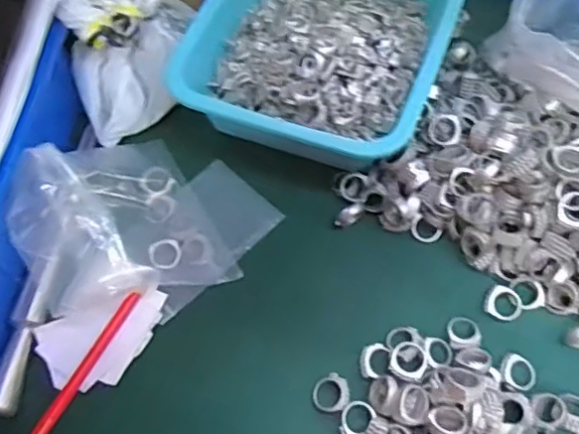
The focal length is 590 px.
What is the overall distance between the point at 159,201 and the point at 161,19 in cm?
15.5

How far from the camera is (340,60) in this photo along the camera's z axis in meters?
0.43

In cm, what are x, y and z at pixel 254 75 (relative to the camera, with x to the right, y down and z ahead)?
(-2.6, -10.8, 45.0)

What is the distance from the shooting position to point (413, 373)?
386 mm

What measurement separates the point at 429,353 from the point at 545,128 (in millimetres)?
184

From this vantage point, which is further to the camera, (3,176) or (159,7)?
(159,7)

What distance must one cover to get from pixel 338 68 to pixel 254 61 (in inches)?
2.88

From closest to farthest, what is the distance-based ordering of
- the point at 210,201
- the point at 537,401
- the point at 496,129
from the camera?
the point at 537,401
the point at 496,129
the point at 210,201

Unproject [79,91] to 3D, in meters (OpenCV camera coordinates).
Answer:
(-0.168, -0.101, 0.481)

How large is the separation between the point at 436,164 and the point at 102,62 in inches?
10.88

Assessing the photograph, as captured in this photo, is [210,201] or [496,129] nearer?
[496,129]

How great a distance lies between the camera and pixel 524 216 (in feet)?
1.37

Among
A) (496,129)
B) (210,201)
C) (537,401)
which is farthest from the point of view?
(210,201)

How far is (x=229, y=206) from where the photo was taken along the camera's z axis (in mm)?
471

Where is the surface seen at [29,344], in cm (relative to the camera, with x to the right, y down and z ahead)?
(-17.8, 8.7, 41.3)

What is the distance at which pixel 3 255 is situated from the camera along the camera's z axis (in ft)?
1.34

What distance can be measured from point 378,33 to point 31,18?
0.26 meters

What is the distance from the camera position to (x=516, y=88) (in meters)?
0.49

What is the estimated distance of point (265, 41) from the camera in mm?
468

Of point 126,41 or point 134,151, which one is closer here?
point 126,41

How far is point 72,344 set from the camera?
1.356 ft

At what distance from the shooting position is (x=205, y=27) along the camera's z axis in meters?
0.47

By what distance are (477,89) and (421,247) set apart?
0.15 metres
